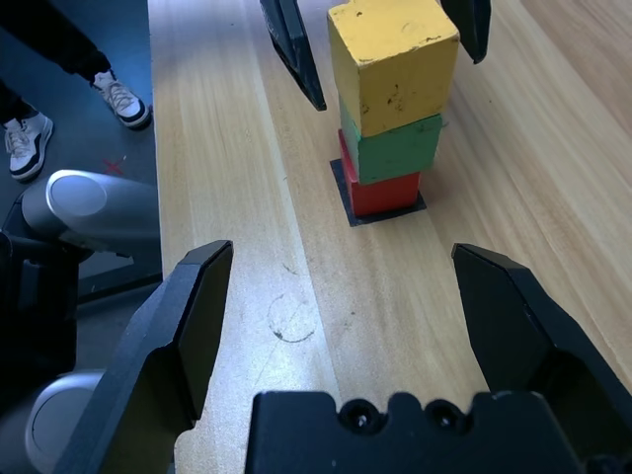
Operator: What's the distance between the red block at x=385, y=192 and the green block at x=391, y=150? A rough figure will do.
Robot: ~4 cm
Operator: What's the distance between point x=126, y=19 and point x=170, y=32? A rough figure will do.
Robot: ~191 cm
Operator: What's the distance between point x=157, y=373 and point x=290, y=56? A rough figure will do.
Robot: ~14 cm
Operator: What's the distance between point x=437, y=325 and point x=127, y=134? A rough figure will do.
Robot: ~158 cm
Operator: the depth at the green block at x=391, y=150? A rough figure will do.
Robot: The camera is 19 cm from the green block at x=391, y=150.
Operator: Point x=165, y=148 or the red block at x=385, y=192, which one's closer?
Robot: It's the red block at x=385, y=192.
Operator: What depth does the camera see point x=157, y=373 at? A rough figure will do.
Robot: Somewhere near 8 cm.
Operator: Depth reading at point x=290, y=56? A rough figure will do.
Robot: About 17 cm from the camera.
